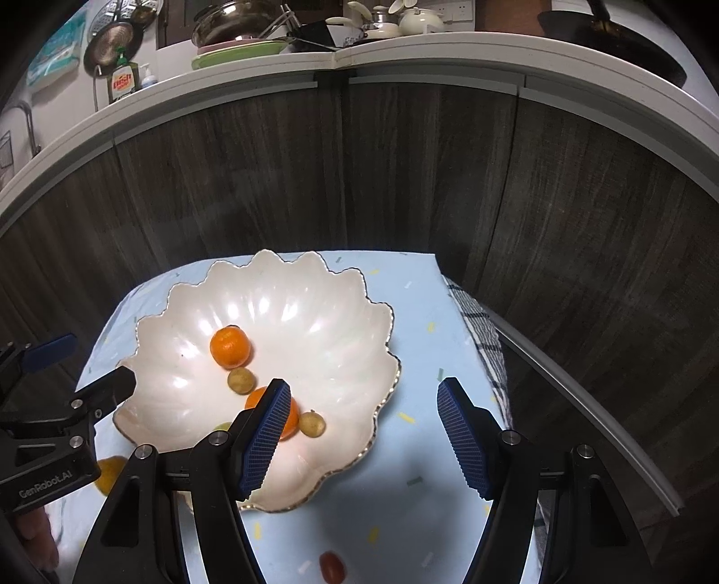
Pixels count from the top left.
<question>How far back from the lens is the point at x=463, y=84?</question>
<answer>Around 0.245 meters.</answer>
<question>Which one is closer to the lens, the point at x=271, y=193 or the point at x=569, y=434, in this image?</question>
<answer>The point at x=569, y=434.</answer>
<question>Compared to the point at x=296, y=478, how much farther from the lens is the point at x=147, y=277?</question>
<answer>Around 0.250 meters.</answer>
<question>Has the point at x=239, y=296 got more than 0.7 meters of space between it and the camera? (Y/N)</question>
<answer>N.</answer>
<question>From this vantage point, how far off is the point at x=598, y=370?</question>
<answer>Around 0.256 meters.</answer>
<question>Straight-line distance, the point at x=463, y=84 to the point at x=239, y=296?</question>
<answer>Around 0.391 meters.</answer>
